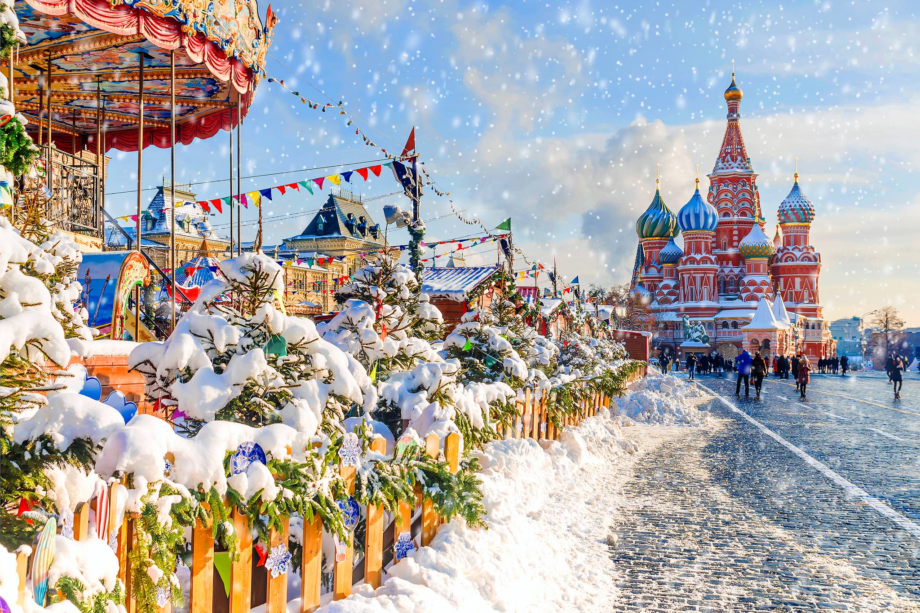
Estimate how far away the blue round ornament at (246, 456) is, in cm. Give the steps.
Endpoints: (230, 466), (265, 453)
Physical size ≈ 17.2 cm
Apparent size = √((265 - 230)² + (466 - 453)²) = 37 px
Focal length ≈ 660 px
Depth = focal length · physical size / apparent size = 660 · 17.2 / 37 = 306.8 cm
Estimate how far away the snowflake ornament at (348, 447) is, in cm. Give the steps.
Endpoints: (350, 432), (350, 466)
Physical size ≈ 19.5 cm
Apparent size = 466 - 432 = 34 px
Depth = focal length · physical size / apparent size = 660 · 19.5 / 34 = 378.5 cm
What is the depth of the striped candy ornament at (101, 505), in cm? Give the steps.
Endpoints: (101, 479), (103, 539)
Physical size ≈ 21.5 cm
Apparent size = √((103 - 101)² + (539 - 479)²) = 60 px
Depth = focal length · physical size / apparent size = 660 · 21.5 / 60 = 236.5 cm
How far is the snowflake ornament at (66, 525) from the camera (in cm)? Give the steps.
Endpoints: (66, 508), (66, 538)
Physical size ≈ 10.4 cm
Apparent size = 538 - 508 = 30 px
Depth = focal length · physical size / apparent size = 660 · 10.4 / 30 = 228.8 cm
